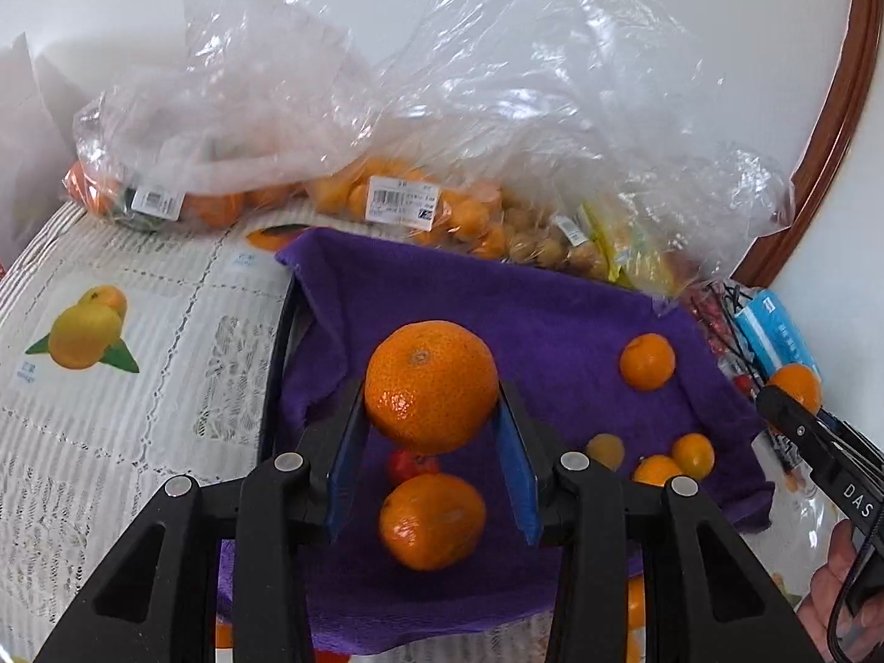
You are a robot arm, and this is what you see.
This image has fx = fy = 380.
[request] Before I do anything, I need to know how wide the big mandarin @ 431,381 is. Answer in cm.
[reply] About 3.9cm, judging by the image.
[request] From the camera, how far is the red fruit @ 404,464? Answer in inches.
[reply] Close to 5.9in.
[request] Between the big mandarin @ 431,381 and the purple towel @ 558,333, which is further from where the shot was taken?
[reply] It would be the purple towel.
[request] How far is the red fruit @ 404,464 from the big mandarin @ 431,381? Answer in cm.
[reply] I get 6.9cm.
